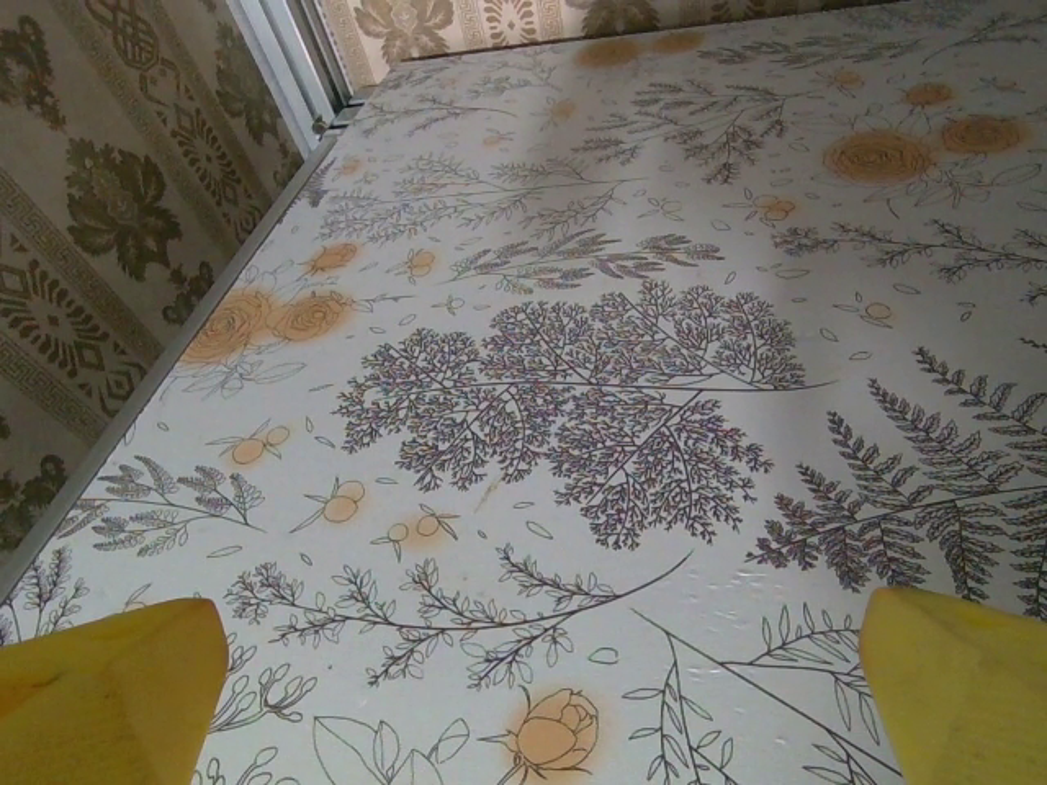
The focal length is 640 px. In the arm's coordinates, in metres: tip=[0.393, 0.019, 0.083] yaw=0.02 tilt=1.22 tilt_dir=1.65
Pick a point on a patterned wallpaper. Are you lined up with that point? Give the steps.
Patterned wallpaper: at (148, 154)
Going straight down, the gripper lands at: (592, 749)
Gap right in the picture ≈ -0.215 m
Gap up in the picture ≈ 0.288 m
Picture right, in the arm's axes = (cos(yaw), sin(yaw)) = (cos(0.02), sin(0.02)) = (1.000, 0.020)
Picture up, in the arm's axes = (-sin(yaw), cos(yaw)) = (-0.020, 1.000)
Move = gap right × picture right + gap up × picture up = -0.215 × (1.000, 0.020) + 0.288 × (-0.020, 1.000) = (-0.221, 0.284) m
New position = tip + move = (0.393, 0.019) + (-0.221, 0.284) = (0.172, 0.303) m
Distance to move = √((-0.221)² + 0.284²) = 0.360 m
Lined up (within 0.02 m)? 0.360 ≥ 0.02, so no
